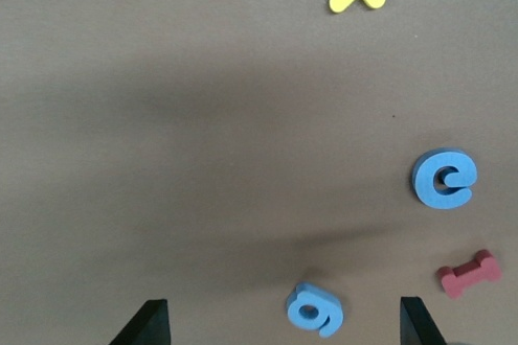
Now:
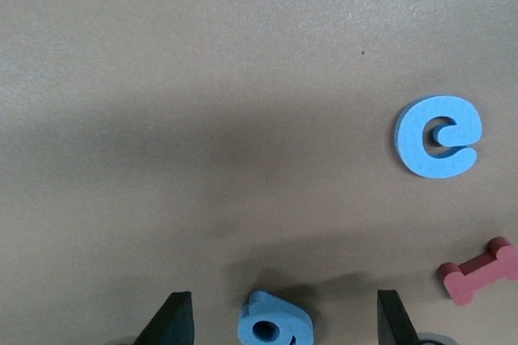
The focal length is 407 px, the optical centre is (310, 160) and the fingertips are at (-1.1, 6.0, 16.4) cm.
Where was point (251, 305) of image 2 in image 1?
[298, 293]
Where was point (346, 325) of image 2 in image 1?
[367, 307]
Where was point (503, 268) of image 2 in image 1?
[485, 273]
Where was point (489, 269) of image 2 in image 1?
[474, 273]
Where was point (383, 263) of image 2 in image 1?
[396, 264]
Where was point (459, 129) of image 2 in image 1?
[461, 175]
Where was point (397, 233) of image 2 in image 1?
[408, 244]
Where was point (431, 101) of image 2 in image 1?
[442, 155]
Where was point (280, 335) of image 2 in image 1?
[319, 315]
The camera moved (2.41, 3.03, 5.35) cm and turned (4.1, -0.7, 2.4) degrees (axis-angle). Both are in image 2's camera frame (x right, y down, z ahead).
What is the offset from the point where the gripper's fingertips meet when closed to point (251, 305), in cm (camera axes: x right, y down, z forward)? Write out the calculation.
Match in image 1: (298, 293)
Lens distortion: small
Without the rotation = (298, 293) rotated by (-4.1, 0.7, -2.4) degrees = (309, 326)
Parallax in x = 309 − 251 = 58 px
Pixels from centre = 309 − 310 = -1 px
Depth = (focal length × move right − pixels from centre × move ahead) ÷ parallax = (407 × 2.41 − (-1) × 5.35) ÷ 58 = (980.87 − (-5.35)) ÷ 58 = 986.22 ÷ 58 = 17.0 cm
Right of the camera = (x − centre x) × depth ÷ focal length = (251 − 310) × 17.0 ÷ 407 = -2.5 cm
Down from the camera = (y − centre y) × depth ÷ focal length = (305 − 160) × 17.0 ÷ 407 = 6.1 cm
From the fingertips = (right, down, depth) − fingertips = (-2.5, 6.1, 17.0) − (-1.1, 6.0, 16.4) = (-1.4, 0.1, 0.6) cm
Would closing now pinch that exact spot? maybe
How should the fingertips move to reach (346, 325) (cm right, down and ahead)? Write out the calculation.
Match in image 1: (367, 307)
Lens distortion: small
Without the rotation = (367, 307) rotated by (-4.1, 0.7, -2.4) degrees = (381, 338)
Parallax in x = 381 − 346 = 35 px
Pixels from centre = 381 − 310 = 71 px
Depth = (focal length × move right − pixels from centre × move ahead) ÷ parallax = (407 × 2.41 − 71 × 5.35) ÷ 35 = (980.87 − 379.85) ÷ 35 = 601.02 ÷ 35 = 17.2 cm
Right of the camera = (x − centre x) × depth ÷ focal length = (346 − 310) × 17.2 ÷ 407 = 1.5 cm
Down from the camera = (y − centre y) × depth ÷ focal length = (325 − 160) × 17.2 ÷ 407 = 7.0 cm
From the fingertips = (right, down, depth) − fingertips = (1.5, 7.0, 17.2) − (-1.1, 6.0, 16.4) = (2.6, 1.0, 0.8) cm
Would closing now pinch that exact spot? maybe
